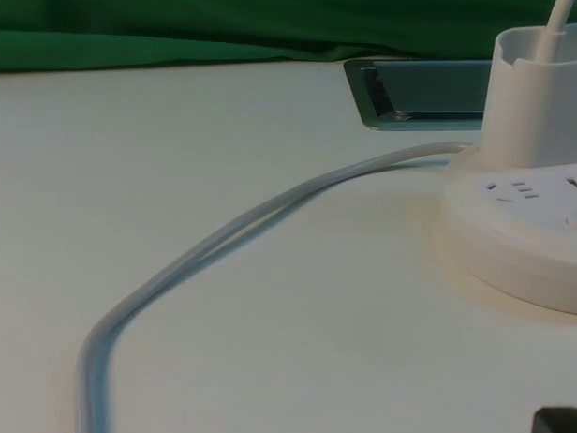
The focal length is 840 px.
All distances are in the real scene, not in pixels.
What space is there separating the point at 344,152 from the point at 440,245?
104mm

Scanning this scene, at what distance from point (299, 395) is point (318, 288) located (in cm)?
7.0

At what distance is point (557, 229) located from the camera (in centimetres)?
38.3

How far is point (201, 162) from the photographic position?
487mm

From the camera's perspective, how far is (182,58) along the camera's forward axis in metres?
0.601

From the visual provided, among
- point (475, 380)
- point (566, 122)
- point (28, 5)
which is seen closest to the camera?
point (475, 380)

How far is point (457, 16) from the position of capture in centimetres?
60.3

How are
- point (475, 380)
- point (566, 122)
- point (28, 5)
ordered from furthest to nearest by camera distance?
point (28, 5) → point (566, 122) → point (475, 380)

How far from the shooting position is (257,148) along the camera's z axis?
1.646ft

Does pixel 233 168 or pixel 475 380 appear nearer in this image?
pixel 475 380

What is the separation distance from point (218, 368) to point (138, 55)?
0.318m

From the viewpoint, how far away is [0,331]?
357 mm

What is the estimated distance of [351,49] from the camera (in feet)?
2.016

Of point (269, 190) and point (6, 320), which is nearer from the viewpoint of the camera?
point (6, 320)

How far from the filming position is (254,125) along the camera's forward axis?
0.528 metres

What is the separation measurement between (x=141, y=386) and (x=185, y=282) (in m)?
0.070

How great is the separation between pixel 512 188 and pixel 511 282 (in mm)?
51

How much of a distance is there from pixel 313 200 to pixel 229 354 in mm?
131

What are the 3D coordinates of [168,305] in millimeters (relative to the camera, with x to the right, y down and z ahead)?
(-54, 40, 375)

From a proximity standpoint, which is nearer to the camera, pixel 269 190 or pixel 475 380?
pixel 475 380

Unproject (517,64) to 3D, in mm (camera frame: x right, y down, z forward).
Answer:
(109, -72, 410)

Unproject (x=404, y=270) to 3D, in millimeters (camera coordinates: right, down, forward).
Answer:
(55, 26, 402)

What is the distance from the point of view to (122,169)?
1.570ft
